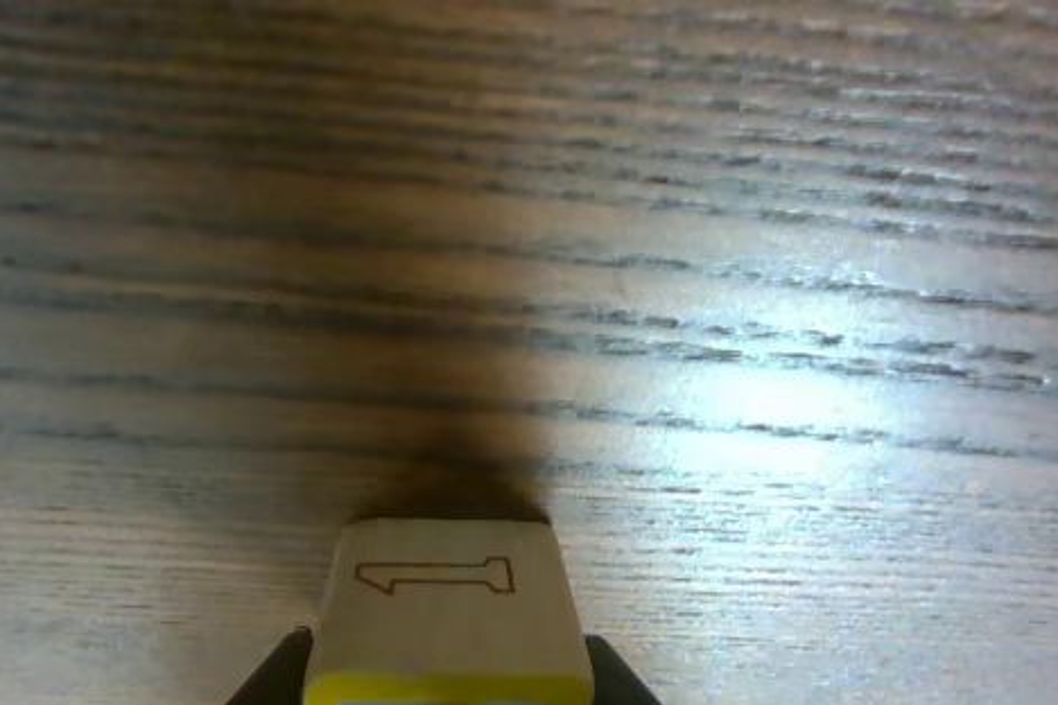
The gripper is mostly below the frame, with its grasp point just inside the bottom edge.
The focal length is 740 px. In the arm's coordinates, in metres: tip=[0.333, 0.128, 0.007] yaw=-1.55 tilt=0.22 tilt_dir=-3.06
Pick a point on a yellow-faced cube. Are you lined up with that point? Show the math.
Yellow-faced cube: at (446, 681)
Where the gripper would land: (441, 569)
Offset right in the picture ≈ 0.000 m
Offset up in the picture ≈ 0.019 m, after correcting for the viewing angle (in raw pixels, the point is below the landing spot)
Picture right, in the arm's axes = (cos(yaw), sin(yaw)) = (cos(-1.55), sin(-1.55)) = (0.021, -1.000)
Picture up, in the arm's axes = (-sin(yaw), cos(yaw)) = (1.000, 0.021)
Move = offset right × picture right + offset up × picture up = 0.000 × (0.021, -1.000) + 0.019 × (1.000, 0.021) = (0.019, 0.000) m
Target = tip + move = (0.333, 0.128) + (0.019, 0.000) = (0.352, 0.128) m
Distance to move = √(0.019² + 0.000²) = 0.019 m
Lined up (within 0.02 m)? 0.019 < 0.02, so yes
